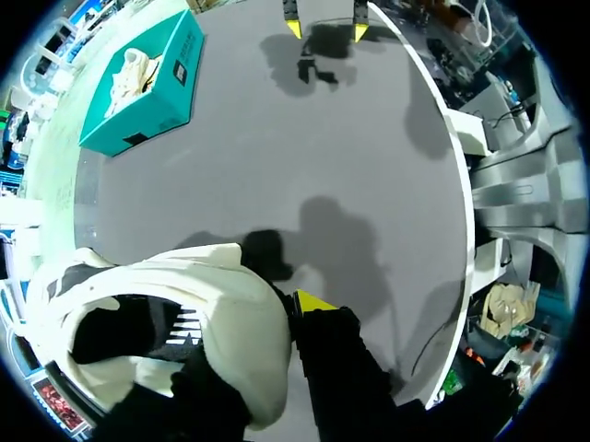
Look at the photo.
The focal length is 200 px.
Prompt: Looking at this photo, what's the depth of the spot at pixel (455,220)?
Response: 323 mm

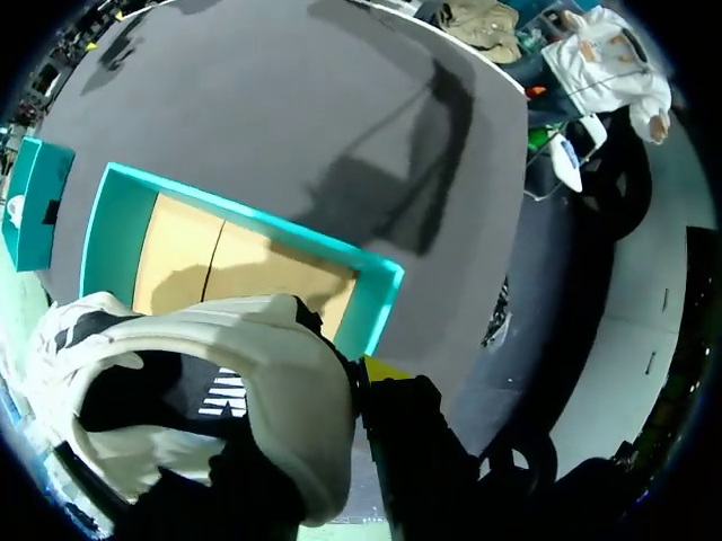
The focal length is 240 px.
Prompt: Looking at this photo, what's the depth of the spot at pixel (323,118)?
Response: 324 mm

